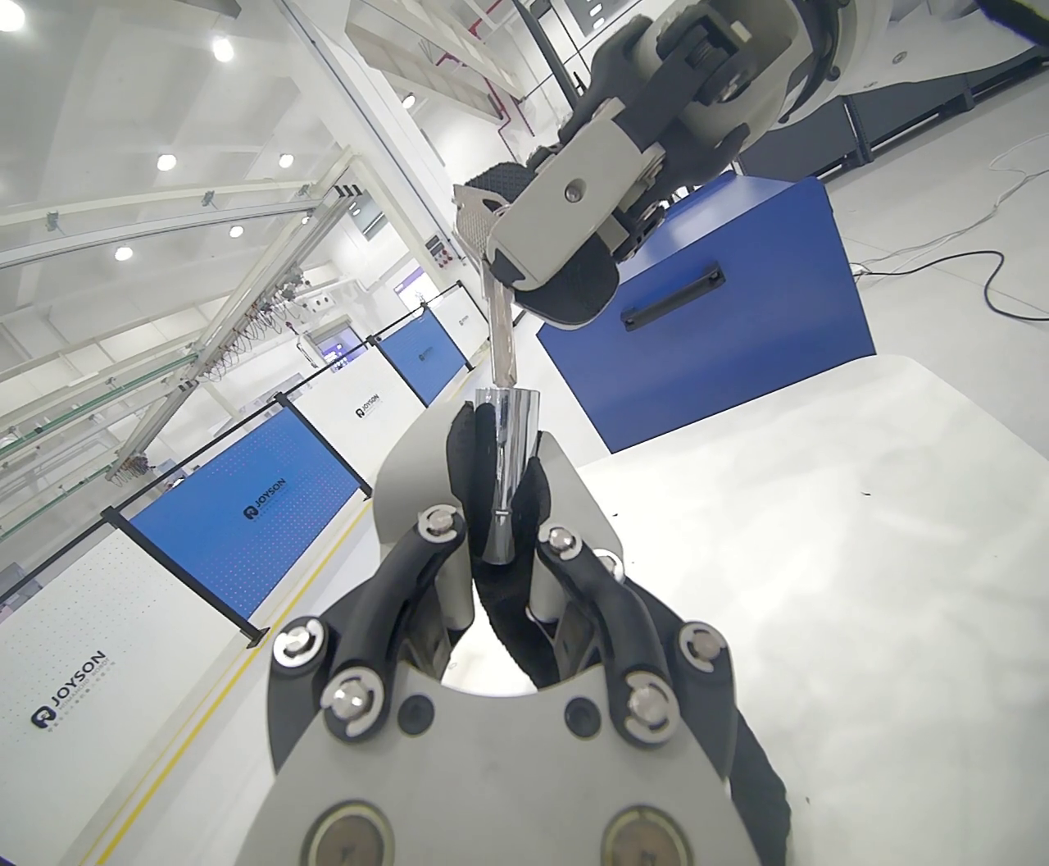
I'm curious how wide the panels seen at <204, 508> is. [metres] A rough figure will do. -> Maybe 0.92 metres.
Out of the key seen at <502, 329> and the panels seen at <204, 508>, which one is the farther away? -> Looks like the panels.
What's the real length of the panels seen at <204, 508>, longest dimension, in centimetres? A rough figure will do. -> Maybe 133 centimetres.
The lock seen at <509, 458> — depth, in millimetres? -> The camera is 117 millimetres from the lock seen at <509, 458>.
